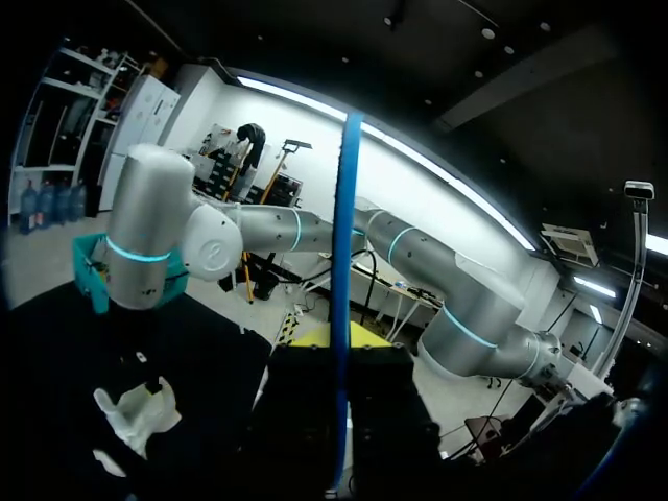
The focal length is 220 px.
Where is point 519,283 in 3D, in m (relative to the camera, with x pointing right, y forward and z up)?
(3.881, 3.504, -0.815)

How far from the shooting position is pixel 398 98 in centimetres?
257.1

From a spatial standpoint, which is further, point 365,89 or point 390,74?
point 365,89

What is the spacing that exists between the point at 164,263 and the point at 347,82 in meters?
3.326

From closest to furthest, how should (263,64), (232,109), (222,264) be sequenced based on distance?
1. (222,264)
2. (263,64)
3. (232,109)

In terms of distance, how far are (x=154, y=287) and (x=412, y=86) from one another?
3.360 meters

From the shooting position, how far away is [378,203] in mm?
3108

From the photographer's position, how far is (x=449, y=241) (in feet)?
10.699

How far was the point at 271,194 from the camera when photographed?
2.673 m

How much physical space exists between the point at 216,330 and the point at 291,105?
11.072 ft

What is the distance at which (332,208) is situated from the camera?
310.2cm

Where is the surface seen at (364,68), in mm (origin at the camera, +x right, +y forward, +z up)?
(368, 2372, 2530)

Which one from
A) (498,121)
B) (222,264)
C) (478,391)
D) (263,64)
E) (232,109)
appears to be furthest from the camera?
(232,109)

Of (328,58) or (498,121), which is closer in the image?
(498,121)

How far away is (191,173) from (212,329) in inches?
23.68

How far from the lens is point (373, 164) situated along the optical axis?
3.020 meters

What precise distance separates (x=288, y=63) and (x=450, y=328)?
3.752m

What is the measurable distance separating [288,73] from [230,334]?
11.325ft

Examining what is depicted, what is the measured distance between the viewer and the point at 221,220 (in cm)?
26.9

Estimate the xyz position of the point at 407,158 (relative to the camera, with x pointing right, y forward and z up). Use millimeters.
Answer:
(1036, 3027, 1320)

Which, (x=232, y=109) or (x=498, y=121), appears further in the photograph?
(x=232, y=109)

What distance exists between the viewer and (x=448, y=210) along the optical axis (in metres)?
3.183

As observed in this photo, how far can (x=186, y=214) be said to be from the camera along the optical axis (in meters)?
0.217
